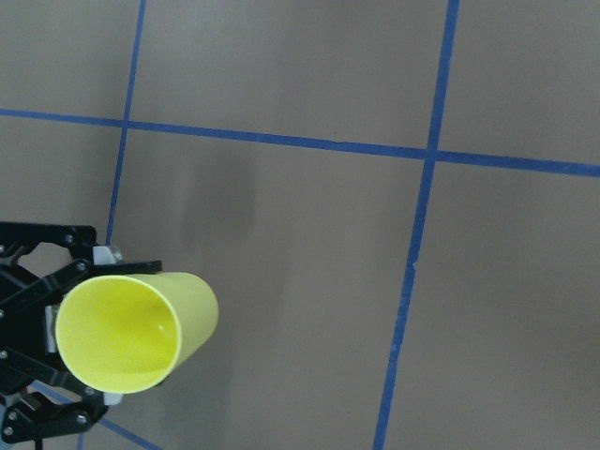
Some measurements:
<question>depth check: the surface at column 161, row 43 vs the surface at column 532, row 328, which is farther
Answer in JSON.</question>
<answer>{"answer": "surface at column 161, row 43"}</answer>
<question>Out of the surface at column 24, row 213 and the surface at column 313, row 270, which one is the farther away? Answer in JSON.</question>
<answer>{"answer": "surface at column 24, row 213"}</answer>
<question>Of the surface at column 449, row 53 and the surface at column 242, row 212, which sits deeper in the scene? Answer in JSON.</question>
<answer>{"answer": "surface at column 242, row 212"}</answer>
